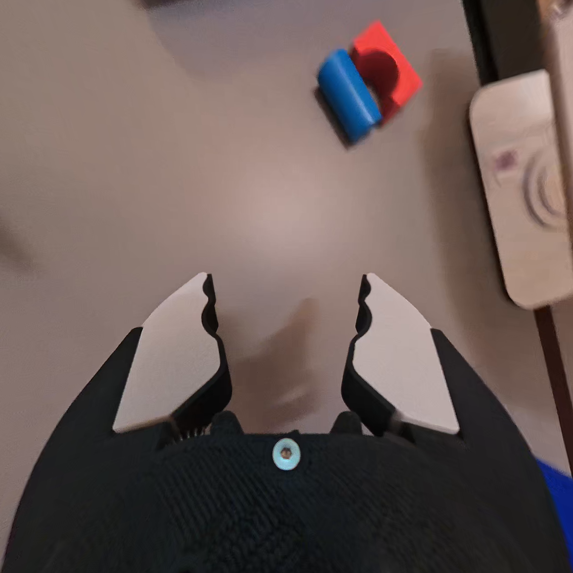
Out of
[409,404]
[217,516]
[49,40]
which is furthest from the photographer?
[49,40]

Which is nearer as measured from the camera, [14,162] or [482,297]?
[14,162]

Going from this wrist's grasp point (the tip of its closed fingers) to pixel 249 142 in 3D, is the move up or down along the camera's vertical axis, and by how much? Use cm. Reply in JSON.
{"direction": "up", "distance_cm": 12.3}

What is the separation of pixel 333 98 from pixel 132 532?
0.882 feet

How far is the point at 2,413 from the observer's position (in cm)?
20.4

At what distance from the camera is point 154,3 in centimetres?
20.0

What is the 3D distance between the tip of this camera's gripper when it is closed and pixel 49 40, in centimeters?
27.3

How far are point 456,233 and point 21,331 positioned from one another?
0.41 m

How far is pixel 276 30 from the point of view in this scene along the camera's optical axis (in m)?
0.21

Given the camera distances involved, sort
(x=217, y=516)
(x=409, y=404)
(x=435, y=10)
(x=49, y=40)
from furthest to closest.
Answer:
(x=435, y=10) → (x=49, y=40) → (x=409, y=404) → (x=217, y=516)

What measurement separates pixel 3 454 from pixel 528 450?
1.150ft

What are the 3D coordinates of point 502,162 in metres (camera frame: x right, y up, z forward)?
(0.215, 0.124, 0.240)

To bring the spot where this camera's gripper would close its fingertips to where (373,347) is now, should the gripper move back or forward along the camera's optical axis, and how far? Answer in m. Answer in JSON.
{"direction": "back", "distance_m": 0.065}

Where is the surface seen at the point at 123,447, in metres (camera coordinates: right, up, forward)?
(-0.037, -0.036, 0.054)

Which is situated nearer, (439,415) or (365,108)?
(439,415)

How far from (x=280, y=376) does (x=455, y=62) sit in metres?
0.35

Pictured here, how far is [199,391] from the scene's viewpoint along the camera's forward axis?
66 mm

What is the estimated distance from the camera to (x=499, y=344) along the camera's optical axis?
10.22 inches

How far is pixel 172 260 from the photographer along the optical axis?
0.21 m

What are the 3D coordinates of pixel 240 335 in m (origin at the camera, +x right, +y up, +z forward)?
(-0.044, -0.046, 0.226)

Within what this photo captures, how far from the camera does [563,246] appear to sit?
257 mm

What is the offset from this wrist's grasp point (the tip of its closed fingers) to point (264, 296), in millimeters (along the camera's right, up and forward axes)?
(-21, -17, 82)

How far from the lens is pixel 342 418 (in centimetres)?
6.0

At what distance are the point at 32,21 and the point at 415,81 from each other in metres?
0.31

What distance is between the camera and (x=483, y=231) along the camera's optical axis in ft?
0.82

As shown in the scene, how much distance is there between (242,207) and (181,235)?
60 mm
